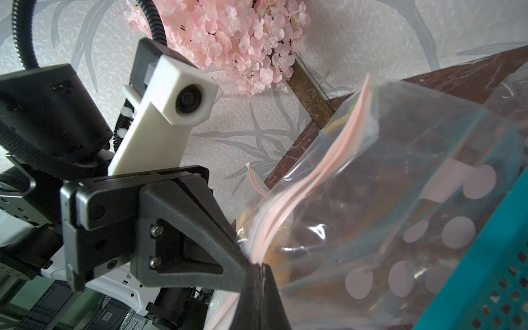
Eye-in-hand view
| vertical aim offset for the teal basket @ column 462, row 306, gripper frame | Down 1.6 inches. |
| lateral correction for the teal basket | Right. |
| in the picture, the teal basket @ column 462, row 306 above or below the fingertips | Below. |
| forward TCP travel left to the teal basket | 0.3 inches. |
